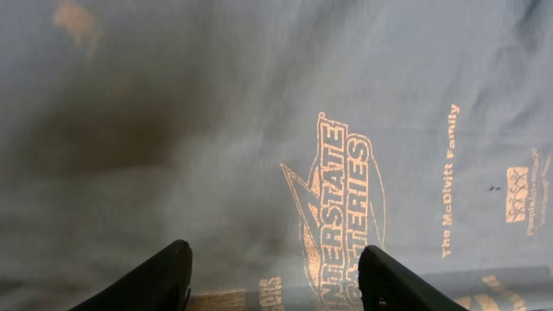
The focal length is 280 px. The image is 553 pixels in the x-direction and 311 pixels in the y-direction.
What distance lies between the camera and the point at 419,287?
2.54 inches

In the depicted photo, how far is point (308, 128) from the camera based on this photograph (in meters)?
0.148

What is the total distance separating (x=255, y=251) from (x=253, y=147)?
0.186 feet

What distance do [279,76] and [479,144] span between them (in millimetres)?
140

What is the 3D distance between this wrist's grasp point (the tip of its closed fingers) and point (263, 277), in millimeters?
68

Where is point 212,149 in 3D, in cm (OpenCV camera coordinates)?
(-3.2, -0.4, 13.7)

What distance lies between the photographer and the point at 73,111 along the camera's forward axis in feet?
0.388

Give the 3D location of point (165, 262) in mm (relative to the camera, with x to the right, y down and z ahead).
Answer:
(-30, 28, 75)

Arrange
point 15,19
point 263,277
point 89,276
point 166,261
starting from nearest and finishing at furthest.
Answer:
point 166,261 < point 15,19 < point 89,276 < point 263,277

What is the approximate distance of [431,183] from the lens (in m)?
0.175

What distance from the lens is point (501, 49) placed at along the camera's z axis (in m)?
0.173

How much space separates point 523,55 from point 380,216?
0.139m

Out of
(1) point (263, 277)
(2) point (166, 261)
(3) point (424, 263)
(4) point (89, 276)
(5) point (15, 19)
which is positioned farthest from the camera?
(3) point (424, 263)

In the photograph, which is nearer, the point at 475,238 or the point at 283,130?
the point at 283,130

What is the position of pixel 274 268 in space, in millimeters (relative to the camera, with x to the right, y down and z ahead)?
(-2, 62, 155)

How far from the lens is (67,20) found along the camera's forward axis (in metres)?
0.113

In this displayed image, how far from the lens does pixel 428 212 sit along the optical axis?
0.178 metres

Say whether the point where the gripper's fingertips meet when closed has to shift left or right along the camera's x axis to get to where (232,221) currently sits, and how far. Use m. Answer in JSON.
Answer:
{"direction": "left", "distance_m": 0.022}

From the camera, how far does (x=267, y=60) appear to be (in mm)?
137

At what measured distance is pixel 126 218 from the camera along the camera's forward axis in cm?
13.1

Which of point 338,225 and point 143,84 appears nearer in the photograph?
point 143,84

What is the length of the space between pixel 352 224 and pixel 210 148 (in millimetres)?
92

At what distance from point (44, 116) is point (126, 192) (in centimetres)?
4.5

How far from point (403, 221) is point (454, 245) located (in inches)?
1.90

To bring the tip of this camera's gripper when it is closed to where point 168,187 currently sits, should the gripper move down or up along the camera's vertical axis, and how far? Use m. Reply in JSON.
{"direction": "up", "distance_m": 0.019}

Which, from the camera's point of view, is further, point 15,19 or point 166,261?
point 15,19

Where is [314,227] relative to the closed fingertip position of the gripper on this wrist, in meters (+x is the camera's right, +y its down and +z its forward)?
(0.022, 0.006, 0.063)
